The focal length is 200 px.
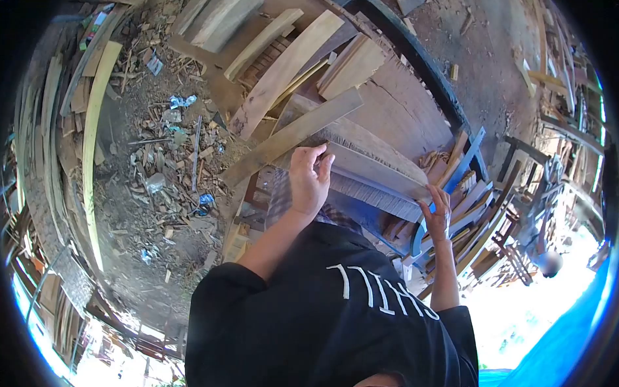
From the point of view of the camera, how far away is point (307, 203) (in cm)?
34.6

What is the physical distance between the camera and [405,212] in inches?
19.59

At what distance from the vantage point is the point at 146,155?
1.011 m

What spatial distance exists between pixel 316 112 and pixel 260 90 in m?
0.111

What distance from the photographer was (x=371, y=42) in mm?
351

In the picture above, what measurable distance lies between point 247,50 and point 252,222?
0.653 m

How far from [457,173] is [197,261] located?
6.449 ft

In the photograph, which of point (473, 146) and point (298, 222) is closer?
point (298, 222)

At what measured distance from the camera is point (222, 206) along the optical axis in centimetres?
126.8

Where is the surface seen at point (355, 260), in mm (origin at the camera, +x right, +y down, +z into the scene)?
(77, 112, 323)

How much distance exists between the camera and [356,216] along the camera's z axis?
0.583 m

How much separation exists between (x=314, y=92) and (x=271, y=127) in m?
0.125

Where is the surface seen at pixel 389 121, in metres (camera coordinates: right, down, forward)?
(0.203, -0.182, 0.461)

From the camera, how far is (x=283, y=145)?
371 millimetres

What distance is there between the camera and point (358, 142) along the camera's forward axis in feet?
1.316

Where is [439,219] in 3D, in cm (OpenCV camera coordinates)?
(30.6, 6.0, 40.4)

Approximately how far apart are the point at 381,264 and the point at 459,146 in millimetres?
477

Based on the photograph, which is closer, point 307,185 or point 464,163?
point 307,185

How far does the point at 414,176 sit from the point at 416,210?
0.103 meters

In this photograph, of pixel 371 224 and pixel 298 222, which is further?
pixel 371 224

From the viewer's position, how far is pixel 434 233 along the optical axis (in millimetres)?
414
